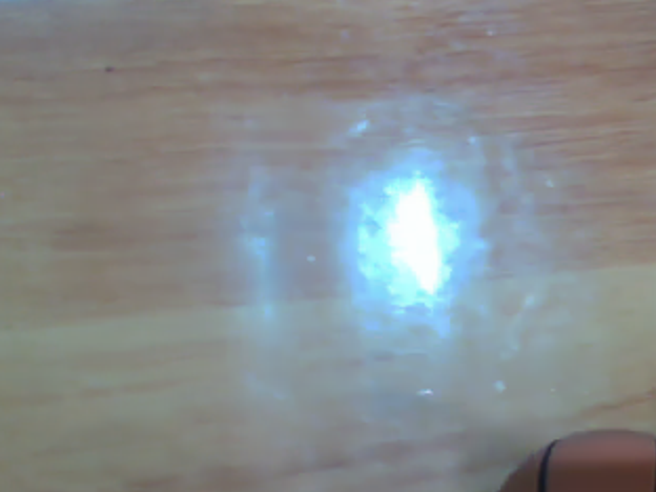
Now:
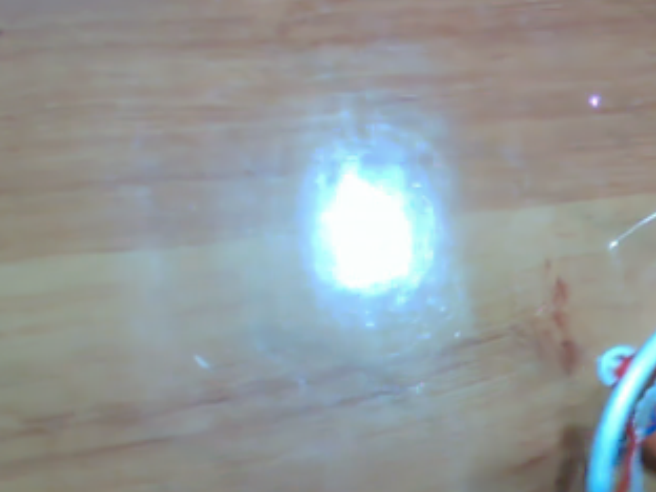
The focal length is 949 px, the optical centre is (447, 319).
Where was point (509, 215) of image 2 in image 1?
[653, 270]
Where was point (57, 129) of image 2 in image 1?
[170, 172]
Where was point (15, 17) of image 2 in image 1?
[127, 53]
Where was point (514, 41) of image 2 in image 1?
out of view
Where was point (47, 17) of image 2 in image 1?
[160, 53]
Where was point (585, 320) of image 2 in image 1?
out of view
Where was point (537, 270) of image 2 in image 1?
out of view
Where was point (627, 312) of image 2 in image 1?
out of view
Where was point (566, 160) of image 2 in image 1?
out of view
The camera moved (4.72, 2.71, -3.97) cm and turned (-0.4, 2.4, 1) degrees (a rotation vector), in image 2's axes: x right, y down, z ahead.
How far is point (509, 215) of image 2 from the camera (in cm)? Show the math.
Match in image 1: (653, 270)
Lens distortion: small
With the camera's turn undone = (653, 270) rotated by (0.4, -2.4, -1) degrees = (611, 261)
Disparity in x = 611 - 509 = 102 px
Pixels from centre = 611 - 447 = 164 px
Depth = (focal length × move right - pixels from centre × move ahead) / disparity = (949 × 4.72 - 164 × (-3.97)) / 102 = (4479.28 - (-651.08)) / 102 = 5130.36 / 102 = 50.3 cm
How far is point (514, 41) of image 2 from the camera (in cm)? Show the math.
Match in image 1: out of view, so can't triangulate
Estimated depth ≈ 51.5 cm
